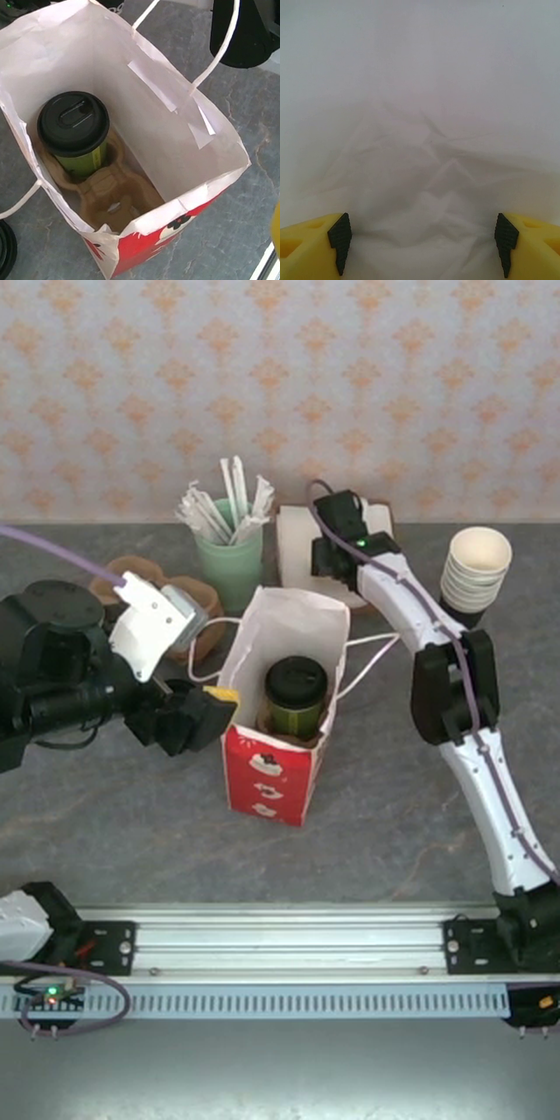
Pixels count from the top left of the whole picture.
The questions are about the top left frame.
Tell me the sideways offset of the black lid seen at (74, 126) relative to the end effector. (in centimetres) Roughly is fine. 4 centimetres left, roughly.
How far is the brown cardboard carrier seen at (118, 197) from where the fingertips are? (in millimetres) Around 371 millimetres, I'd say.
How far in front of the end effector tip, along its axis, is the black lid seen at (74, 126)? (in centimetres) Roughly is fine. Looks like 26 centimetres.
